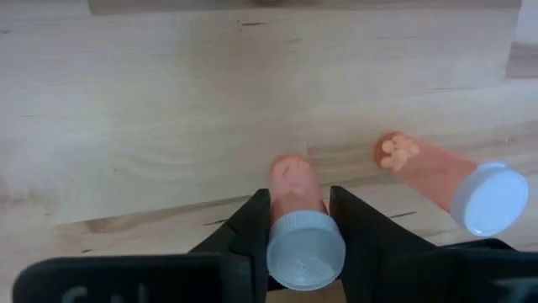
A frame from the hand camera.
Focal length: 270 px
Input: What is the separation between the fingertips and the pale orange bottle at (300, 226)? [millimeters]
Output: 31 mm.
